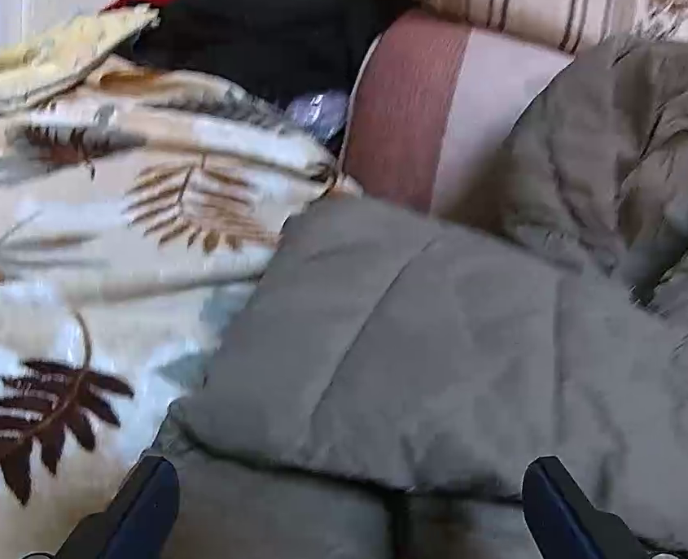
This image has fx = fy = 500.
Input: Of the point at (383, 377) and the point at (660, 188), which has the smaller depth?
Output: That would be the point at (383, 377).
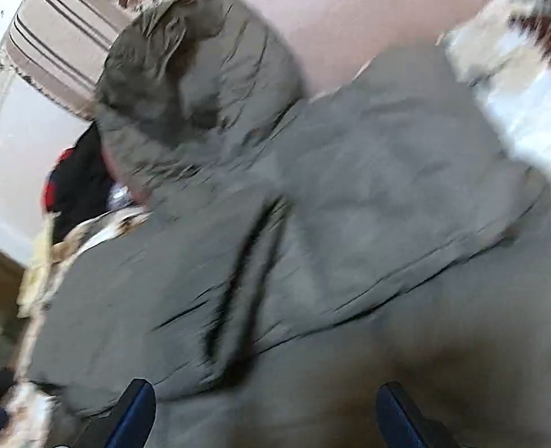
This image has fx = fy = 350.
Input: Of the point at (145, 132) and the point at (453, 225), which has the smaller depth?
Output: That would be the point at (453, 225).
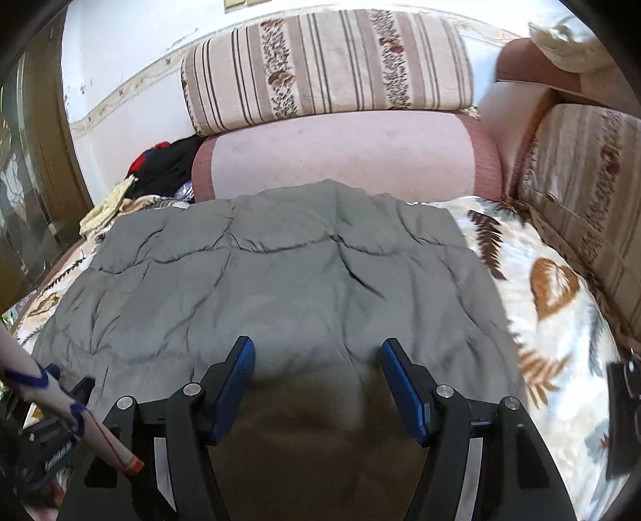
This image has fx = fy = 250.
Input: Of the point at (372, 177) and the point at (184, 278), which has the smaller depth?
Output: That would be the point at (184, 278).
